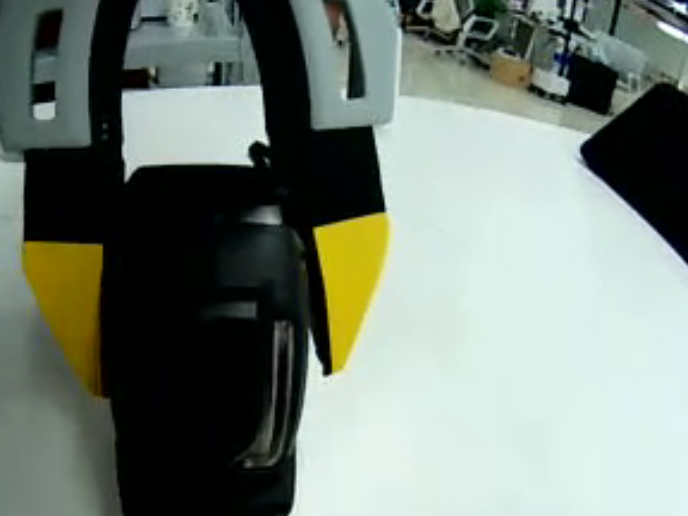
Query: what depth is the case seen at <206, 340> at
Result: 3.6 in
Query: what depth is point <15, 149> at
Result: 3.8 in
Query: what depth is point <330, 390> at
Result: 7.0 in
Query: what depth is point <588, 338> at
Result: 9.4 in
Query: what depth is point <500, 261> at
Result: 10.9 in
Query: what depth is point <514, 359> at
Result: 8.3 in
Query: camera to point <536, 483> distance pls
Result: 6.3 in
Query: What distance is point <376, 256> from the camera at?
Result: 5.2 in
